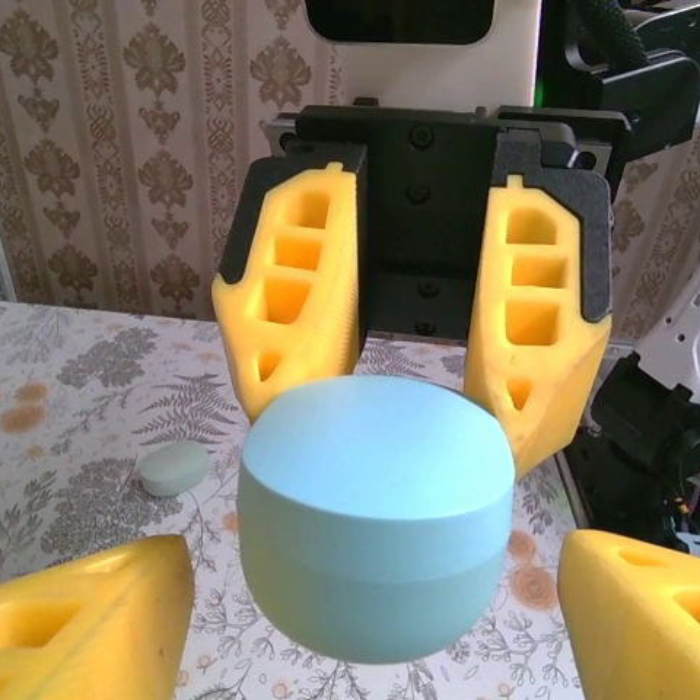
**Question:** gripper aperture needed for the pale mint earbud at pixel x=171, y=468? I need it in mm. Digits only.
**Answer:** 59

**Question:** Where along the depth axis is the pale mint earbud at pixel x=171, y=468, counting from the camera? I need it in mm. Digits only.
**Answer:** 485

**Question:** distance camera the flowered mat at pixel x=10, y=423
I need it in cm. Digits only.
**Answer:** 54.4

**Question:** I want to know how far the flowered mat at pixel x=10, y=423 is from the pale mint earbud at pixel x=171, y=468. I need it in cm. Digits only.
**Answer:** 18.8

